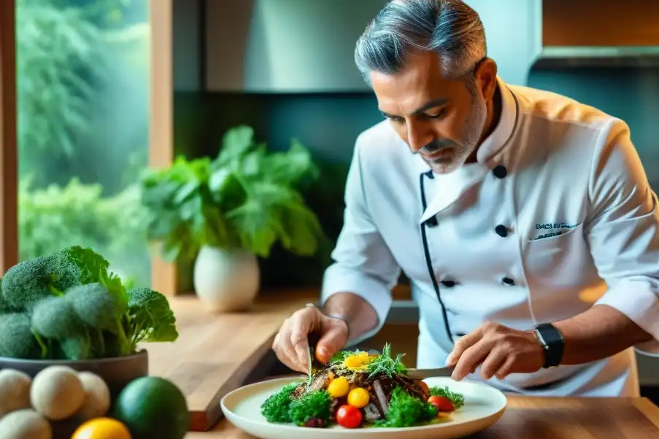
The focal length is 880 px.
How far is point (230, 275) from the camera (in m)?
2.734
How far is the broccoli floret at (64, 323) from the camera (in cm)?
109.7
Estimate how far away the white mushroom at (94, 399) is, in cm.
108.7
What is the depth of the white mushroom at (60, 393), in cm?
104.8
